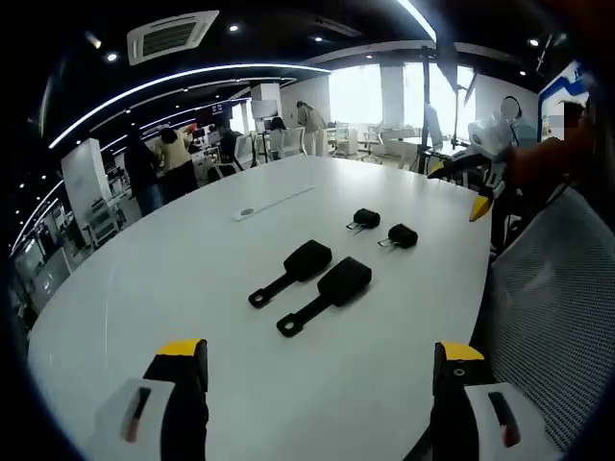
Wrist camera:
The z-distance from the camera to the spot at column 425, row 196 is 57 cm.
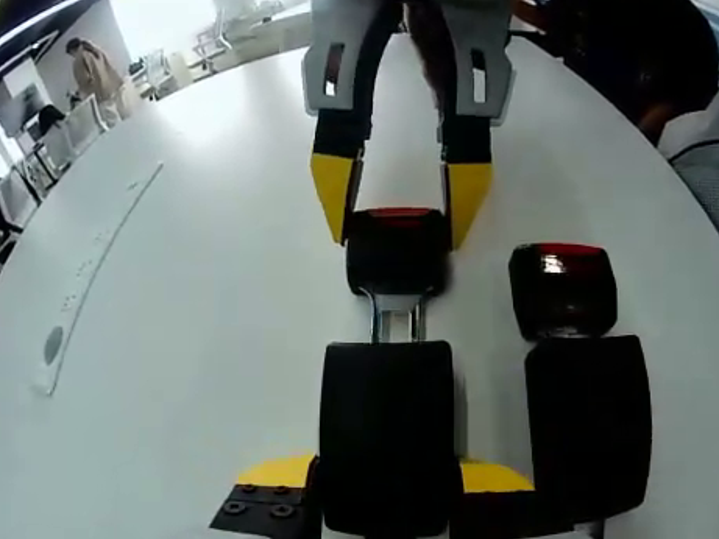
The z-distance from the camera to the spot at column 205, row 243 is 22 cm.
